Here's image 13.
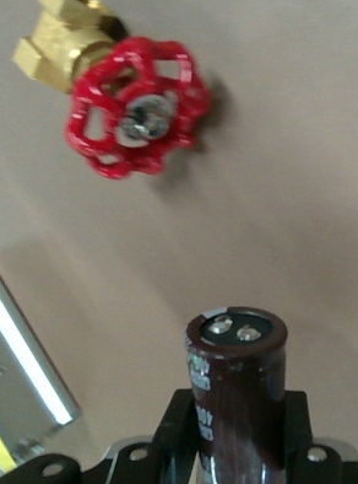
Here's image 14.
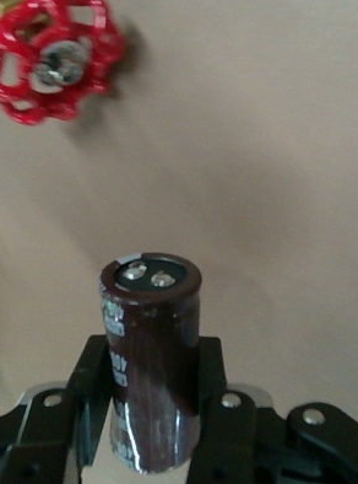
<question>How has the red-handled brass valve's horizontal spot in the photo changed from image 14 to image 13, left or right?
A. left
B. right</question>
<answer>B</answer>
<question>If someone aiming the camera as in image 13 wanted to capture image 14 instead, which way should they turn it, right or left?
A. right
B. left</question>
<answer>A</answer>
